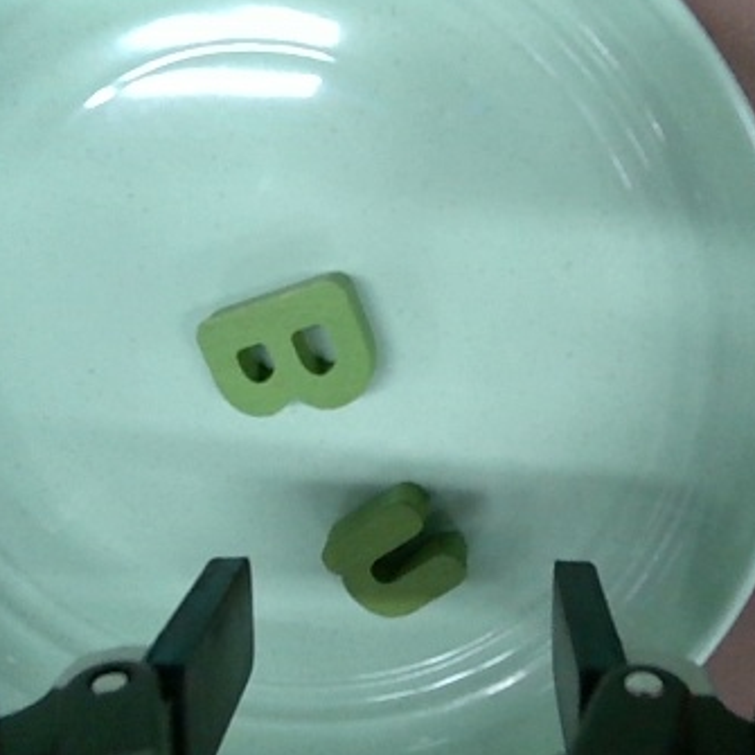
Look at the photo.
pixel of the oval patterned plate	No oval patterned plate visible.
